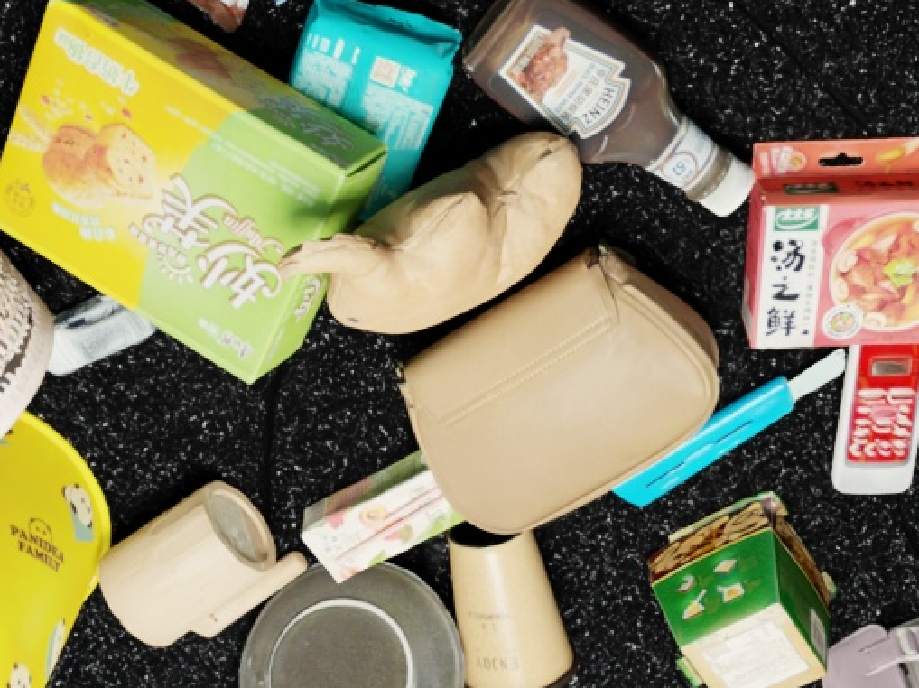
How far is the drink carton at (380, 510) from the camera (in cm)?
119.7
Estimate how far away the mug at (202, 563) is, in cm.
122.2
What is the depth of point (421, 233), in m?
0.95
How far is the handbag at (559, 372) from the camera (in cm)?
110.4
